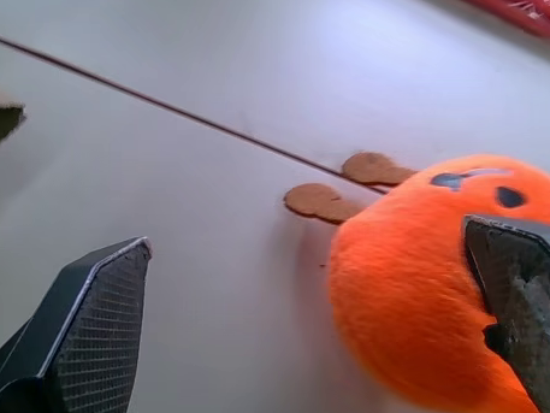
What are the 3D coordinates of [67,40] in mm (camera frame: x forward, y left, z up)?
(187, 83, 67)

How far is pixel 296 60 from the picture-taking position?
225 millimetres

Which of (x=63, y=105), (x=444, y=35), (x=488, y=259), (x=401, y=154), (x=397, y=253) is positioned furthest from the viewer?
(x=444, y=35)

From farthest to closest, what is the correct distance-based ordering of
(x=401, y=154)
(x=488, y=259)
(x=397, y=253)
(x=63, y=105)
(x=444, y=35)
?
(x=444, y=35), (x=401, y=154), (x=63, y=105), (x=397, y=253), (x=488, y=259)

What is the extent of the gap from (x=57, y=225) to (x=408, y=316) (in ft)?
0.329

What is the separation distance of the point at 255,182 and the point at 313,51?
0.095 meters

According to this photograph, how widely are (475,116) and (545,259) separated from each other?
183 millimetres

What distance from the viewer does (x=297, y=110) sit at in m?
0.203

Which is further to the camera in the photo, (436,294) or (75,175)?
(75,175)

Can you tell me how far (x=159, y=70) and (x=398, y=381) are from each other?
147 mm

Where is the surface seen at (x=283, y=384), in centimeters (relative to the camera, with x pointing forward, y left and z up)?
(13.1, -0.2, -4.9)

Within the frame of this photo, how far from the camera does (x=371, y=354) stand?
0.393 feet

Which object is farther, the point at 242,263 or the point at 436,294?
the point at 242,263

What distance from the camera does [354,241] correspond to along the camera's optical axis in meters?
0.131

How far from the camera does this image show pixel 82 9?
20.2 cm

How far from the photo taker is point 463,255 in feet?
0.373

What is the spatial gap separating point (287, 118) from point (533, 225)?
0.409 feet

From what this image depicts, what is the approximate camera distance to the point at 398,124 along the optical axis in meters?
0.218

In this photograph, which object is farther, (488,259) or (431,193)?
(431,193)

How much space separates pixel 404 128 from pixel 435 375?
0.439 ft

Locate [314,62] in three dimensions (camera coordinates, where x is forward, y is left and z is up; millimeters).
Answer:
(229, -19, 69)

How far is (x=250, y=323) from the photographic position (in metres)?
0.139

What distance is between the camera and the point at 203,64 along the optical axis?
0.203 metres
